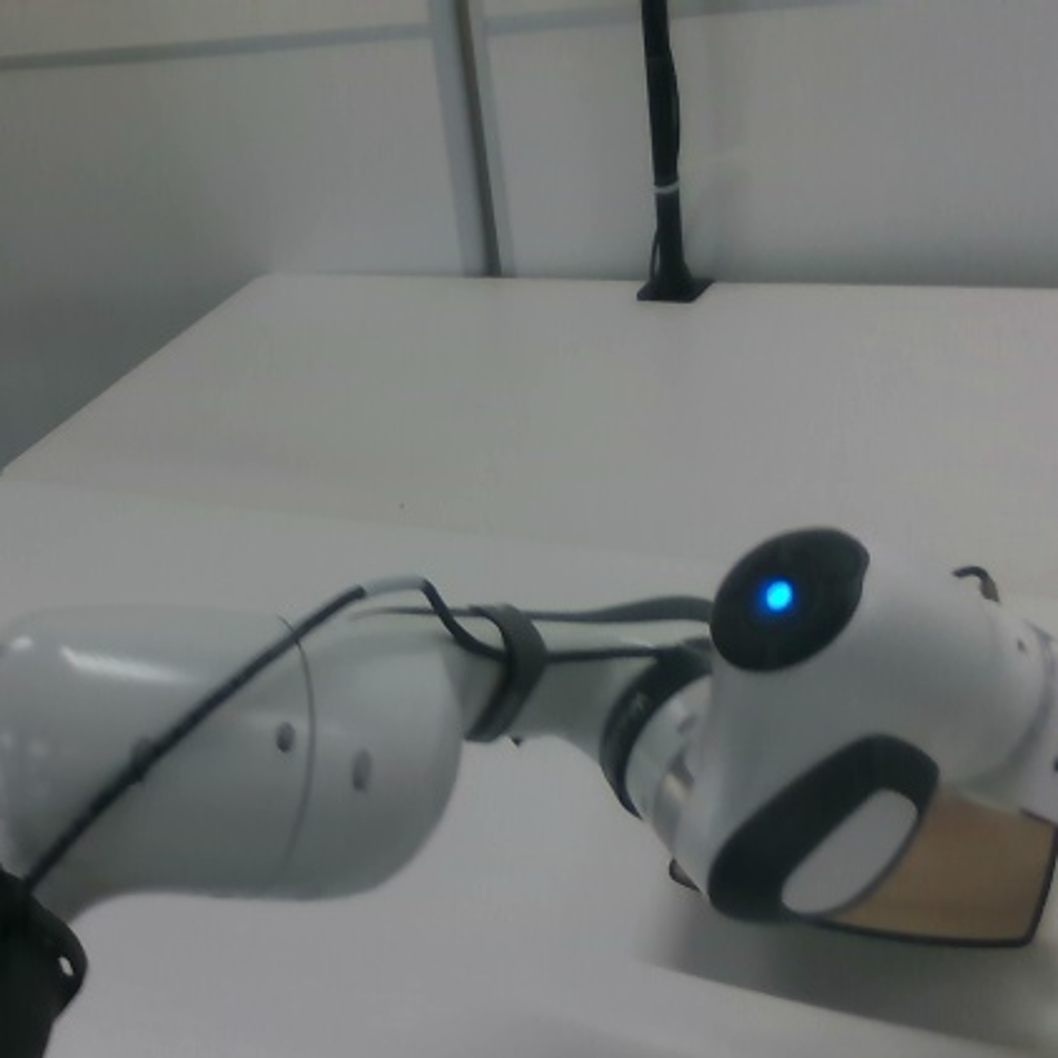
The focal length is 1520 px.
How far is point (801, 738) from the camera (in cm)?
63.3
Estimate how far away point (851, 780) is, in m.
0.64
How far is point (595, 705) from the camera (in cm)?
73.2
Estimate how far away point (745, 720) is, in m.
0.64
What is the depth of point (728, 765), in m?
0.65
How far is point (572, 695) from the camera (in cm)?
72.7
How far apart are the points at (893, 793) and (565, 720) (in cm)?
15.9
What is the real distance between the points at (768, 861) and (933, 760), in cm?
8.9
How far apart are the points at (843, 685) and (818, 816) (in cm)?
6.0
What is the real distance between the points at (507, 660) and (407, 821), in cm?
15.3
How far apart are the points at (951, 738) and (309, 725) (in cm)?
29.8
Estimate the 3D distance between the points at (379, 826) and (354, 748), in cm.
3.2
